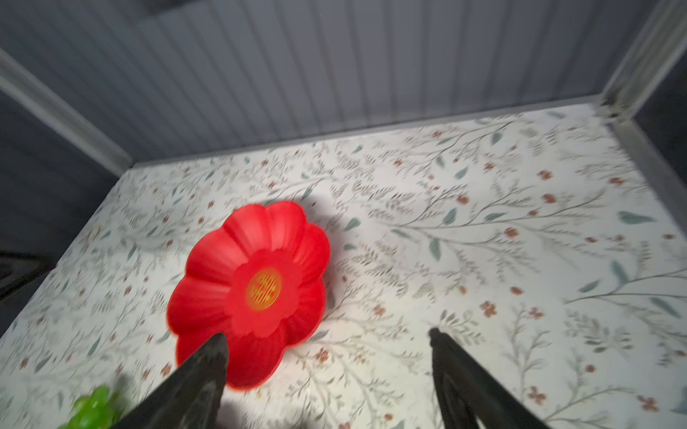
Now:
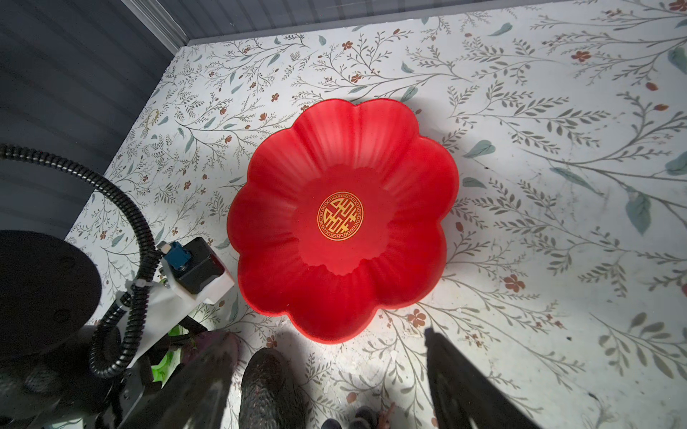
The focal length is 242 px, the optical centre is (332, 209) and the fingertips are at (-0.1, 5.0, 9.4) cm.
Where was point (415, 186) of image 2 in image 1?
[311, 256]
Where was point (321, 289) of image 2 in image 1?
[249, 352]
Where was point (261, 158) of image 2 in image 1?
[197, 254]
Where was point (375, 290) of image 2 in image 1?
[287, 339]
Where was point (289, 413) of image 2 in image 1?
out of view
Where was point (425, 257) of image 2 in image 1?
[318, 305]
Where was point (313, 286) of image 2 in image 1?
[243, 352]
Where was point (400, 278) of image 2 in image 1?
[304, 325]
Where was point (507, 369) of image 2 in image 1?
[381, 373]
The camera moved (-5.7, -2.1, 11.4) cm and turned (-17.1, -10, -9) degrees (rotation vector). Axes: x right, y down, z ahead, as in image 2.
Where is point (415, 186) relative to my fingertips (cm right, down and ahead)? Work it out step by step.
Same point in image 1: (311, 256)
Lens distortion: small
With the camera's turn undone = (311, 256) rotated by (17.1, 10, 9) degrees = (352, 183)
Disparity in x = 352 − 415 = -63 px
Pixels from centre = 352 − 332 = 20 px
Depth = (focal length × move right − pixels from centre × move ahead) ÷ disparity = (242 × (-5.7) − 20 × 11.4) ÷ (-63) = (-1379.4 − 228) ÷ (-63) = -1607.4 ÷ (-63) = 25.5 cm
Right of the camera ≈ 8.9 cm
Down from the camera ≈ -2.2 cm
From the fingertips = (right, down, depth) − fingertips = (8.9, -2.2, 25.5) − (-0.1, 5.0, 9.4) = (9.0, -7.2, 16.1) cm
Would closing now pinch that exact spot? no
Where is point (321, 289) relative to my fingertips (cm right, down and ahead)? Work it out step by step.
Same point in image 1: (249, 352)
Lens distortion: small, but non-square pixels can throw off triangulation
Depth ≈ 26.4 cm
Right of the camera ≈ -1.2 cm
Down from the camera ≈ 8.2 cm
From the fingertips = (right, down, depth) − fingertips = (-1.2, 8.2, 26.4) − (-0.1, 5.0, 9.4) = (-1.1, 3.2, 17.0) cm
Would closing now pinch that exact spot? no
